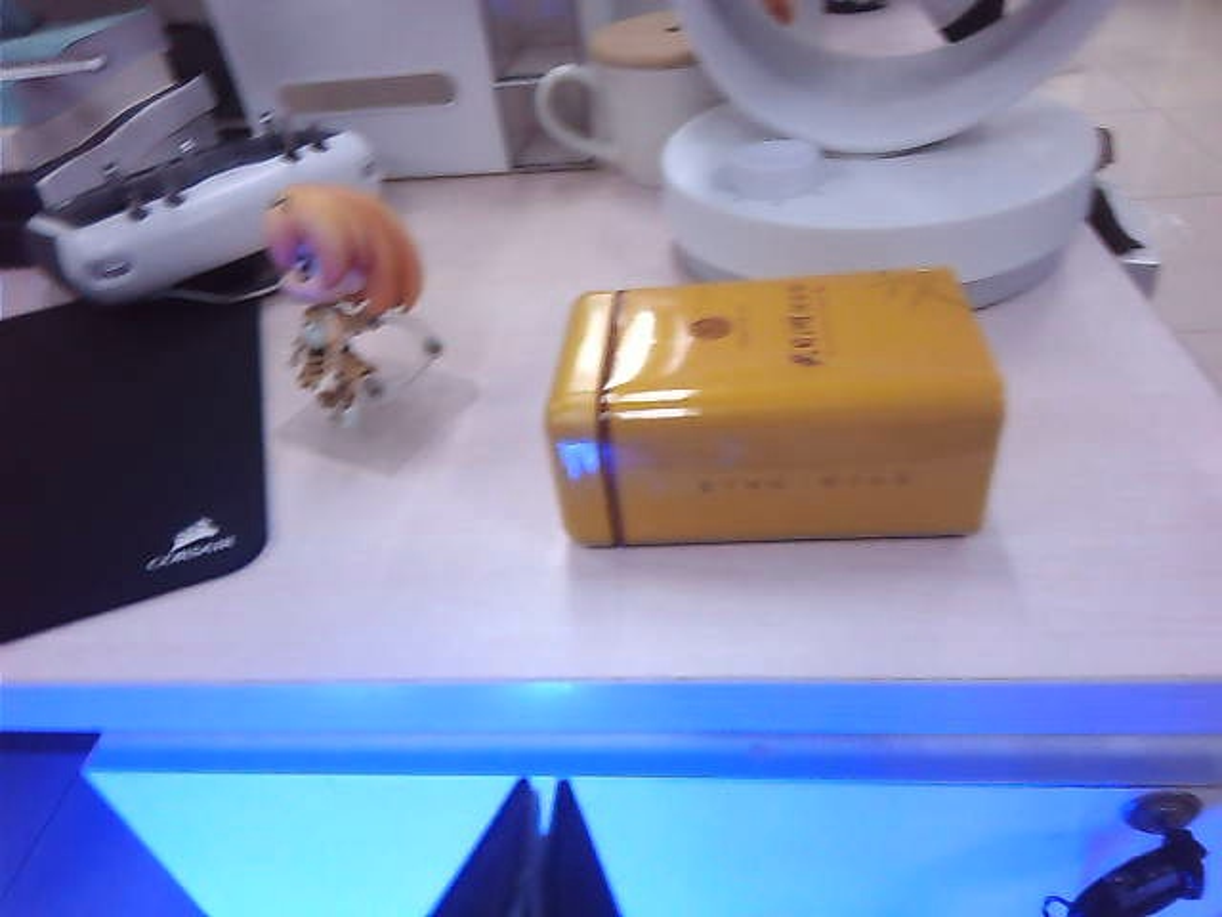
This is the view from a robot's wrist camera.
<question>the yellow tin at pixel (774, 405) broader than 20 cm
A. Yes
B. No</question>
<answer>B.</answer>
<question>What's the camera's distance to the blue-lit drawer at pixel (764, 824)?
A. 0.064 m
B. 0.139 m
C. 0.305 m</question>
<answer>C.</answer>
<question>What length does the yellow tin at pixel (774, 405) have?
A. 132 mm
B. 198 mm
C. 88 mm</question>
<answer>A.</answer>
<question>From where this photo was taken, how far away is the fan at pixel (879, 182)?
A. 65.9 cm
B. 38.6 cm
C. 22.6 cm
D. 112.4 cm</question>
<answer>B.</answer>
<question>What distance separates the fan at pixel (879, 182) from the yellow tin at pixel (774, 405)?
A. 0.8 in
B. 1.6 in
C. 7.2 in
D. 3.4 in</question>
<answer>C.</answer>
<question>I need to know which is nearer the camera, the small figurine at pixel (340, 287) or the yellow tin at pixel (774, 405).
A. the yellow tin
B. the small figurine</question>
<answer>A.</answer>
